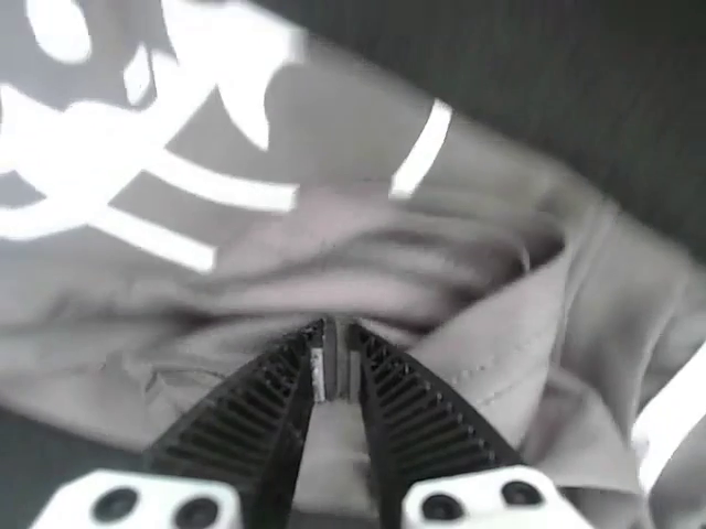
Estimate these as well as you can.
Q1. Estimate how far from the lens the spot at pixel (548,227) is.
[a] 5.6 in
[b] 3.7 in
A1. a

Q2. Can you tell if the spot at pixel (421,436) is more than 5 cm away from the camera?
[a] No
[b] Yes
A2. b

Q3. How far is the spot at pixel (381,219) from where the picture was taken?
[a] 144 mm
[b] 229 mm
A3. a

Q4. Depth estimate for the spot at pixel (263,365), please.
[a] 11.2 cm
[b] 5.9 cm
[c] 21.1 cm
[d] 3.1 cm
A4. a

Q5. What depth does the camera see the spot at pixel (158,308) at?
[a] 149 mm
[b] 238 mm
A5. a

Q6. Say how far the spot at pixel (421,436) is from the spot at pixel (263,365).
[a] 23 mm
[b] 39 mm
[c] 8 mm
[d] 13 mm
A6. b

